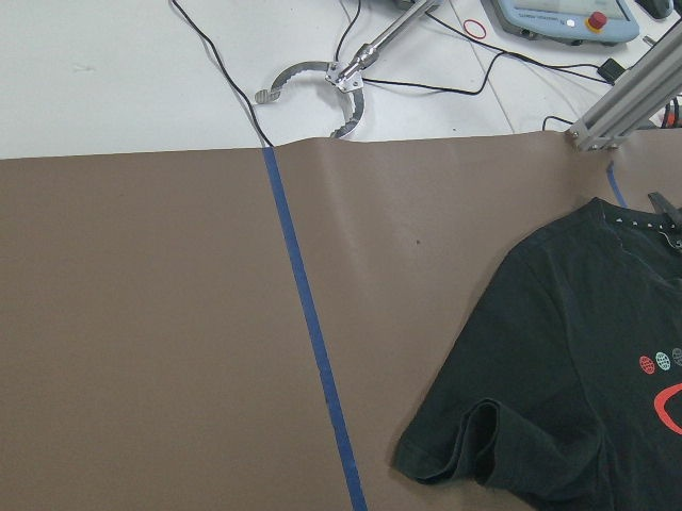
Camera distance of the spot at pixel (383, 464)?
Answer: ~37.0 cm.
How far does the spot at pixel (571, 487) lie from the point of view of this shot?
Answer: ~39.4 cm.
what is distance of the spot at pixel (565, 38) to the camera
Answer: ~84.4 cm.
From where this photo was taken, how far away is the spot at pixel (460, 383)?
Answer: ~41.3 cm.
Camera distance of the spot at pixel (41, 75)?
Answer: ~54.6 cm.
What's the distance to the spot at pixel (656, 471) from the camera position?
Answer: ~42.0 cm.
